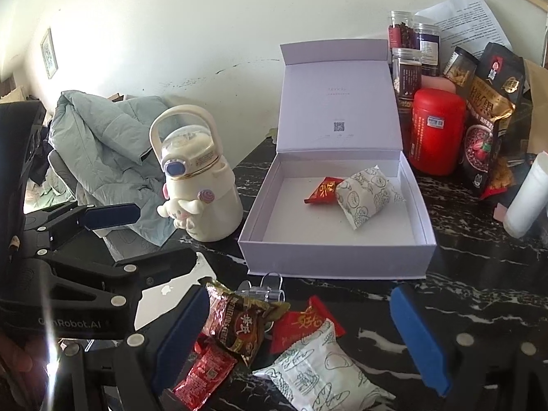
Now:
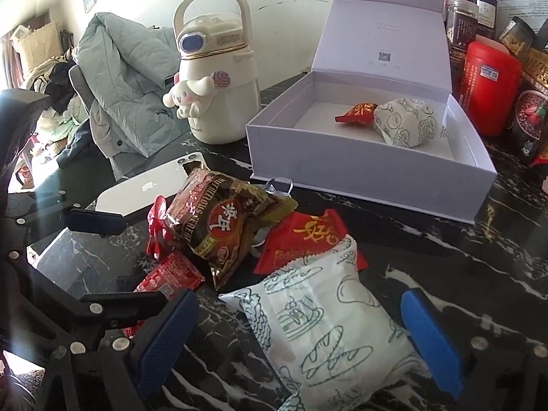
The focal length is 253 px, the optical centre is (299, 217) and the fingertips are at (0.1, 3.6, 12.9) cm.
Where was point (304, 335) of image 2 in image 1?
[311, 391]
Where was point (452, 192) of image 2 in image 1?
[404, 262]
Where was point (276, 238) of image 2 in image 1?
[280, 328]
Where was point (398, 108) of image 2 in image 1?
[355, 186]
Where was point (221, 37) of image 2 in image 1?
[199, 158]
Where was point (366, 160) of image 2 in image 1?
[333, 256]
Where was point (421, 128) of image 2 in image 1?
[377, 200]
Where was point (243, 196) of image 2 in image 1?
[253, 308]
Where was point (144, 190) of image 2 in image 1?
[164, 294]
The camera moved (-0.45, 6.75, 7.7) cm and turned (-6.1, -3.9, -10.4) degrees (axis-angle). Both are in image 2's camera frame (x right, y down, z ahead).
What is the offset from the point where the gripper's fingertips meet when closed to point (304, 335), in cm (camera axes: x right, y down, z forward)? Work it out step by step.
Same point in image 1: (311, 391)
Lens distortion: too large to triangulate
Estimated depth ≈ 9.9 cm
Right of the camera ≈ 0.2 cm
Down from the camera ≈ 5.0 cm
From the fingertips = (right, down, depth) - fingertips = (0.2, 5.0, 9.9) - (0.1, 3.6, 12.9) = (0.1, 1.4, -3.0) cm
Between the fingers? maybe
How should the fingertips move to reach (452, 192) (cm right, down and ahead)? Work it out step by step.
Same point in image 1: (404, 262)
Lens distortion: too large to triangulate
Estimated depth ≈ 18.8 cm
Right of the camera ≈ 13.1 cm
Down from the camera ≈ -2.1 cm
From the fingertips = (right, down, depth) - fingertips = (13.1, -2.1, 18.8) - (0.1, 3.6, 12.9) = (13.0, -5.7, 5.9) cm
Between the fingers? no
